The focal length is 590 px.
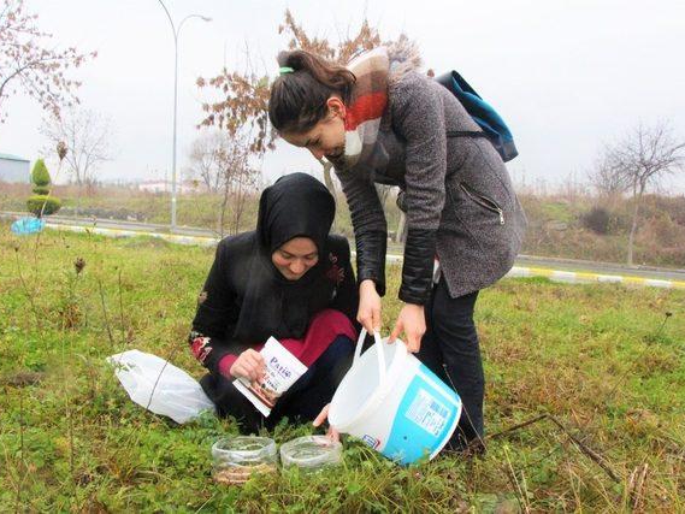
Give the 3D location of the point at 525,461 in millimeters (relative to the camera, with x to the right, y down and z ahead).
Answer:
(562, 629, 1819)

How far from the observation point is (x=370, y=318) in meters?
1.80

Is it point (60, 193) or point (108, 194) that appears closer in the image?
point (60, 193)

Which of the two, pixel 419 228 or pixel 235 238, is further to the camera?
pixel 235 238

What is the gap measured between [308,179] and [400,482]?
1.08 m

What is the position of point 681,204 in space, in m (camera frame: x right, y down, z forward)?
(12.64, -1.98, 22.18)

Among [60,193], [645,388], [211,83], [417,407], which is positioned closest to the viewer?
[417,407]

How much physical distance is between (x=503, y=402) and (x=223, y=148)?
6.81 metres

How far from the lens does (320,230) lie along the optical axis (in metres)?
2.08

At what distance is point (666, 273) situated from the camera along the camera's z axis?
15.6 meters

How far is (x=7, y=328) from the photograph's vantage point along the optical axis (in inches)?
122

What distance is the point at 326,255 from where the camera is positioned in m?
2.30

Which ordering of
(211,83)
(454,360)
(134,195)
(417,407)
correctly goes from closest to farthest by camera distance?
(417,407) < (454,360) < (211,83) < (134,195)

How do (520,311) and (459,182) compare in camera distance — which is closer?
(459,182)

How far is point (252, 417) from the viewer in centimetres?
223

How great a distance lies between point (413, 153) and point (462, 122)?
0.28 metres

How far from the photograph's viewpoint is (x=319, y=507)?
1455mm

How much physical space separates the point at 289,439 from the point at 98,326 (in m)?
1.76

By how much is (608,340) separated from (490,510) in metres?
3.21

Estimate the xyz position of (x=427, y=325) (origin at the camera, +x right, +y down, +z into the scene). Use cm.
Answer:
(31, 25, 213)

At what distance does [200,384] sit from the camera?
245 centimetres

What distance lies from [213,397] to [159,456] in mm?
570

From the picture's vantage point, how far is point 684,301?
23.6 feet
